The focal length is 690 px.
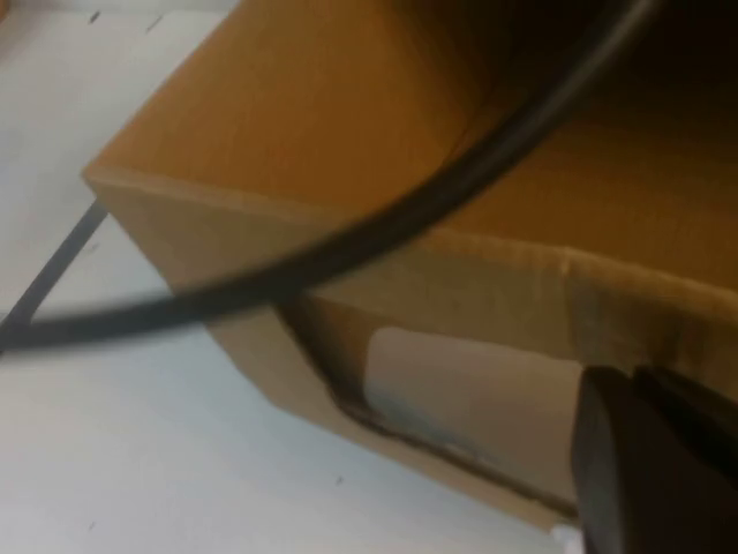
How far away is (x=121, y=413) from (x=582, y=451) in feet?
1.332

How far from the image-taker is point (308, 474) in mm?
391

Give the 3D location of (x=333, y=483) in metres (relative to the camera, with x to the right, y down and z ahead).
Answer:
(-0.014, 0.109, 0.383)

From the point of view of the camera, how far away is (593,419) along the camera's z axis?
0.104m

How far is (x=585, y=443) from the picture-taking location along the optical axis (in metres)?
0.111

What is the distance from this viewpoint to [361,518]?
365 millimetres

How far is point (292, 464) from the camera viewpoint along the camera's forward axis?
0.399 m

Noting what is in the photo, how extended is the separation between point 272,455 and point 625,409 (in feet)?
1.113

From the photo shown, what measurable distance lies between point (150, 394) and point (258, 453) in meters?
0.102

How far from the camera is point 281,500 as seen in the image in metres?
0.387

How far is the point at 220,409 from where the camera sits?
0.442 meters

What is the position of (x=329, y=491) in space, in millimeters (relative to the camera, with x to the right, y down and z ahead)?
(-17, 112, 380)

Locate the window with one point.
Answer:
(461,380)

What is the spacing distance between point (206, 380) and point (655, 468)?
415mm

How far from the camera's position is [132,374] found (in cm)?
48.5
